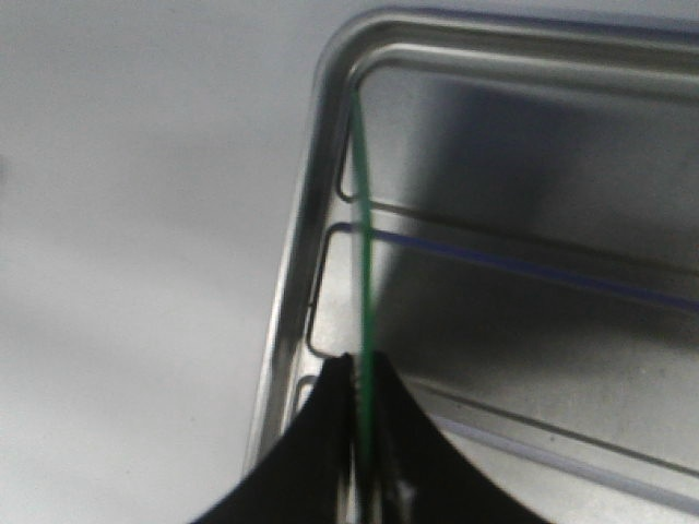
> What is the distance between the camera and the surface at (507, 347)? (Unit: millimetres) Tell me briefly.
The distance between the lens and the surface at (507, 347) is 133 mm.
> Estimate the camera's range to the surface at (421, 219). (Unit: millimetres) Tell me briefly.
The surface at (421, 219) sits 138 mm from the camera.
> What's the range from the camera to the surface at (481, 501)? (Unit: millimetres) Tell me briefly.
From where the picture was taken, the surface at (481, 501) is about 65 mm away.
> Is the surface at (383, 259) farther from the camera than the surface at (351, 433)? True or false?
True.
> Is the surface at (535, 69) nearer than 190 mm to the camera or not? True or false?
True.
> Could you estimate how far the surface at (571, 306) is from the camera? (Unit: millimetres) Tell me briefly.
Measured from the camera, the surface at (571, 306) is 128 mm away.
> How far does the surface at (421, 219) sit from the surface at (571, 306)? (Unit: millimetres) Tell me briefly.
The real-world distance between the surface at (571, 306) and the surface at (421, 219) is approximately 41 mm.
